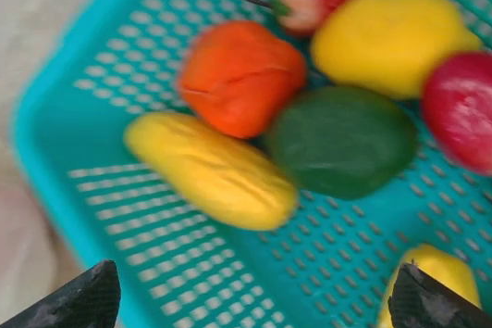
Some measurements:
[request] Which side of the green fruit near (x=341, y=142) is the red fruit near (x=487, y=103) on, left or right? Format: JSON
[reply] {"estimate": "right"}
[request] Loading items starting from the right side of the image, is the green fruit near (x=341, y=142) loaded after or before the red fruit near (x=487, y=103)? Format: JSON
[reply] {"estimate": "after"}
